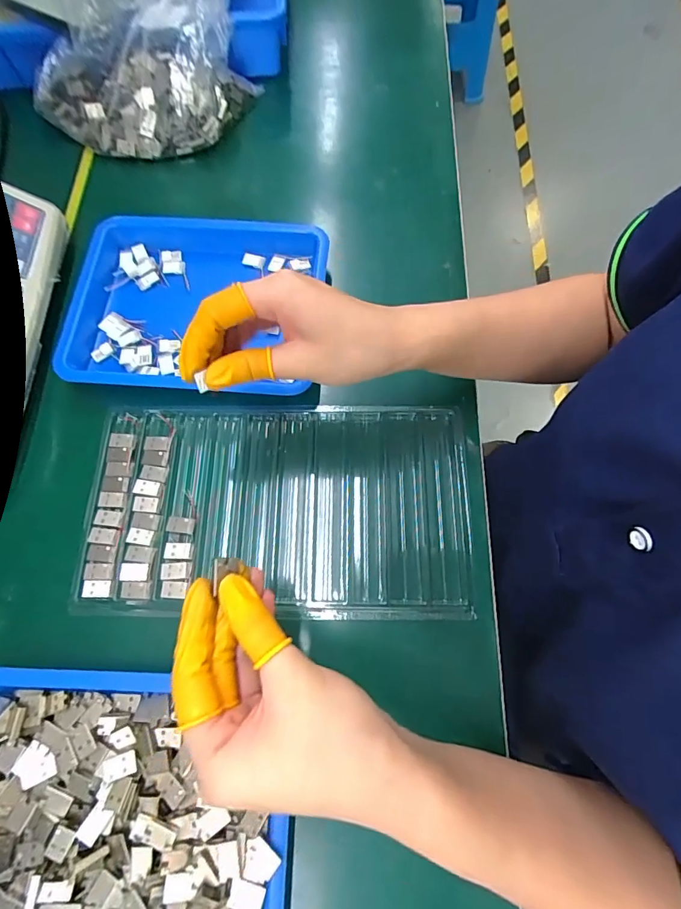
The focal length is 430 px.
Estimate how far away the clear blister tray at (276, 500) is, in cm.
33.9
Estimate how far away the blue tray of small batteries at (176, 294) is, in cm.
38.6
